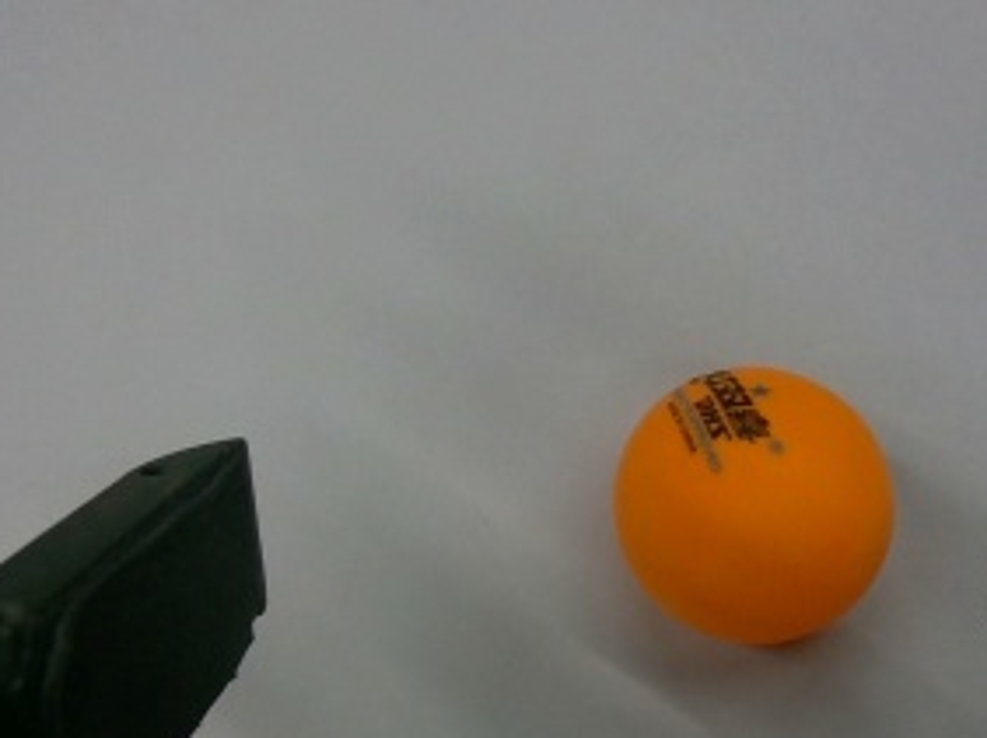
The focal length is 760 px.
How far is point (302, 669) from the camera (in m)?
0.123
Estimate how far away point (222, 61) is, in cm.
17.9
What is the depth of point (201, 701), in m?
0.072
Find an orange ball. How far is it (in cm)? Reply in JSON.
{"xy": [757, 505], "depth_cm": 9.5}
